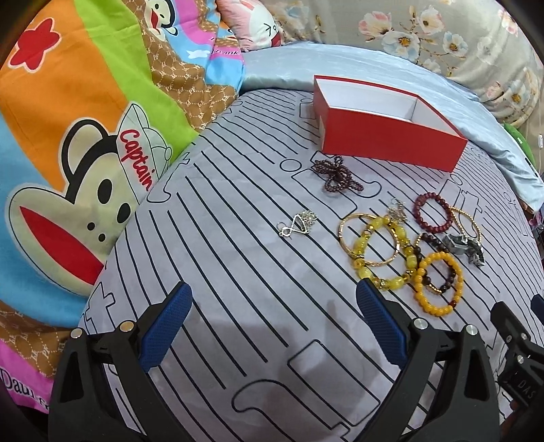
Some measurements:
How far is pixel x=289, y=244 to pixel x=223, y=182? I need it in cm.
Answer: 10.5
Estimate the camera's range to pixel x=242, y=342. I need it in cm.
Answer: 13.2
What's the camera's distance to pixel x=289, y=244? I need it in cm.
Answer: 18.0
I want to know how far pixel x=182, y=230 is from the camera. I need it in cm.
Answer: 19.0
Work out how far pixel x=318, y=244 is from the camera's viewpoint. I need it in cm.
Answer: 18.0
